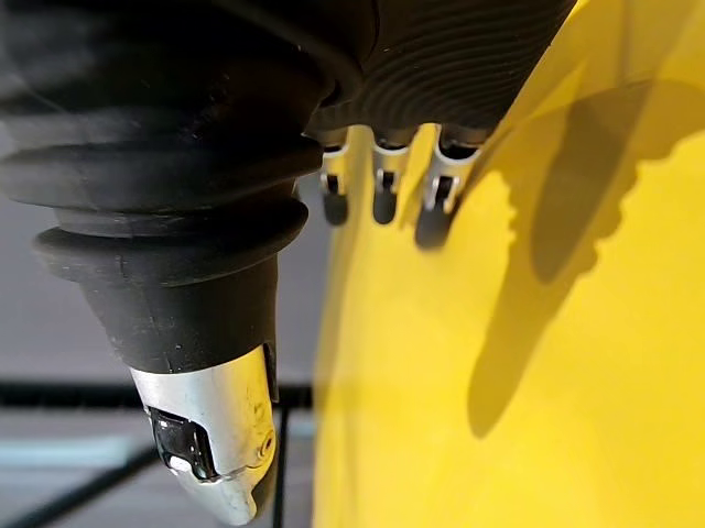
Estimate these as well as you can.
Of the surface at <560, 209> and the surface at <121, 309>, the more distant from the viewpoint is the surface at <560, 209>.
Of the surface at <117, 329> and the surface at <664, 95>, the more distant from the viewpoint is the surface at <664, 95>.
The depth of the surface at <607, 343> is 0.103 m.
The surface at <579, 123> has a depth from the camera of 0.116 m.
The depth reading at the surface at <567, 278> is 0.117 m.
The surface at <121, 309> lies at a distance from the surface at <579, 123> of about 0.149 m.
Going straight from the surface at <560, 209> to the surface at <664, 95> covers 0.042 m.
